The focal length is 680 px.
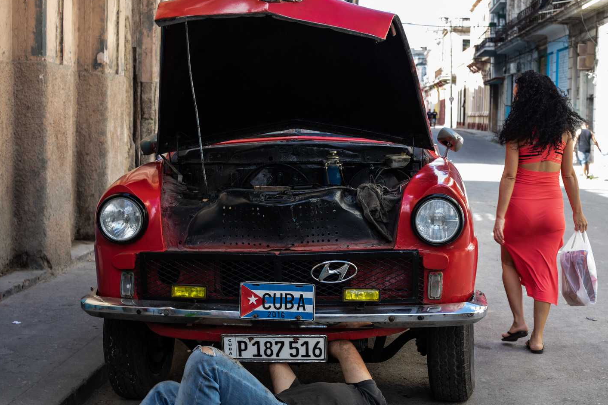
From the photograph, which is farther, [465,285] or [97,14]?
[97,14]

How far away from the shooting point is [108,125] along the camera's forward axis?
23.6 feet

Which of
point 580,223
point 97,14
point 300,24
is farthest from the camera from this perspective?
point 97,14

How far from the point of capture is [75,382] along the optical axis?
3.53 m

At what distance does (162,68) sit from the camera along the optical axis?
3.78 m

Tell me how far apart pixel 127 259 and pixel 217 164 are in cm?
117

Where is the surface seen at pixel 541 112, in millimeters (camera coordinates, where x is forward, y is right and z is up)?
(4239, 1490, 564)

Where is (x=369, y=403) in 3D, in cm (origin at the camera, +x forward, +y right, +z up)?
(264, 26, -78)

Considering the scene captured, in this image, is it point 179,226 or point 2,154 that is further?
point 2,154

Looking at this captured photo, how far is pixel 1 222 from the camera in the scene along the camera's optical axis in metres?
5.58

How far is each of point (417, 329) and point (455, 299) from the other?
0.95ft

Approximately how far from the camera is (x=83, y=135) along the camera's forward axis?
23.3 ft

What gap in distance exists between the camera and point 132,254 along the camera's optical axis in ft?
10.4

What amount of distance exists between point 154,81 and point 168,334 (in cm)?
682

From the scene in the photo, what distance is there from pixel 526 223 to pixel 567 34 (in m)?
23.1

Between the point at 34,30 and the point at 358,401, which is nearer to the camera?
the point at 358,401

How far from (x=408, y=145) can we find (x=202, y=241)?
1.60 m

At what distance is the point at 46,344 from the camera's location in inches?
161

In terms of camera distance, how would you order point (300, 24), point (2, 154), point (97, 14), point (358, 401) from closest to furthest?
point (358, 401) < point (300, 24) < point (2, 154) < point (97, 14)

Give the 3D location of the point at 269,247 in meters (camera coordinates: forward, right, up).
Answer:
(3.13, -0.16, -0.21)

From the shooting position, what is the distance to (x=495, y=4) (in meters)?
41.2

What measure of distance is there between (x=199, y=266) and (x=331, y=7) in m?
1.40

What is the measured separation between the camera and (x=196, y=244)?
3184 millimetres
